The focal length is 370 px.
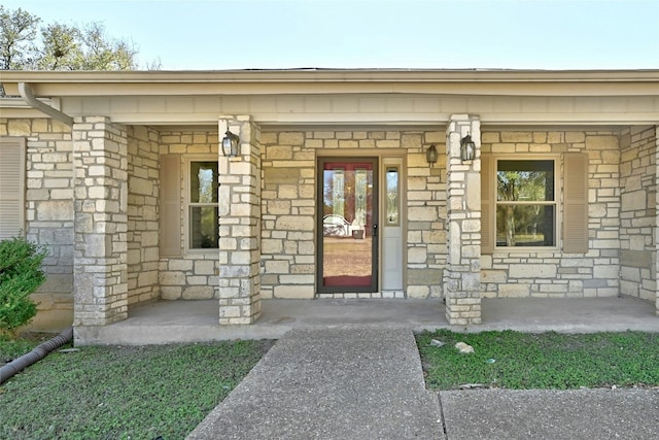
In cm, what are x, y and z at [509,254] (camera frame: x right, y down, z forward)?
(264, 50, 546)

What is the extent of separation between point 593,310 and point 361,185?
11.2 ft

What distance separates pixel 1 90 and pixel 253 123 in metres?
10.3

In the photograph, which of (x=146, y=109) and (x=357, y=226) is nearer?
(x=146, y=109)

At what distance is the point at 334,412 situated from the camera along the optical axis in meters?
2.36

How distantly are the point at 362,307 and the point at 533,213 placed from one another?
2.94 metres

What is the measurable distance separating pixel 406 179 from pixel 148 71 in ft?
11.6

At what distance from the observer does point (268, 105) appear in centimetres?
414

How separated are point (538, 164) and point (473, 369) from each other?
364cm

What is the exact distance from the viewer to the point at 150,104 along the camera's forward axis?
420 cm

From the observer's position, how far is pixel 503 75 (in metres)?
3.76

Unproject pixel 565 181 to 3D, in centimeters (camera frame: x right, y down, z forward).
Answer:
(341, -55, 536)

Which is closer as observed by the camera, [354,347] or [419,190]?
[354,347]

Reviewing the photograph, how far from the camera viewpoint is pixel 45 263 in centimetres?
484

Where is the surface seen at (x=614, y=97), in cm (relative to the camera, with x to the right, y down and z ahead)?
(311, -134, 405)

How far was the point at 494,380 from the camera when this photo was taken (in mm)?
2959

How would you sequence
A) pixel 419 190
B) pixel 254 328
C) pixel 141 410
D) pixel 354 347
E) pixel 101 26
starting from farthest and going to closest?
pixel 101 26 > pixel 419 190 > pixel 254 328 > pixel 354 347 > pixel 141 410

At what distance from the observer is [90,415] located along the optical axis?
2584 millimetres

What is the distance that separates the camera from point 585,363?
3.26 m

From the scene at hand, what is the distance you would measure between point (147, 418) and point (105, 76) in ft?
10.9

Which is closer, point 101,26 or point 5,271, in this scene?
point 5,271

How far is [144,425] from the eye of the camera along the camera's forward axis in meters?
2.45

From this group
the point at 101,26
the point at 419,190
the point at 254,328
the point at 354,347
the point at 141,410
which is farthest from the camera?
the point at 101,26
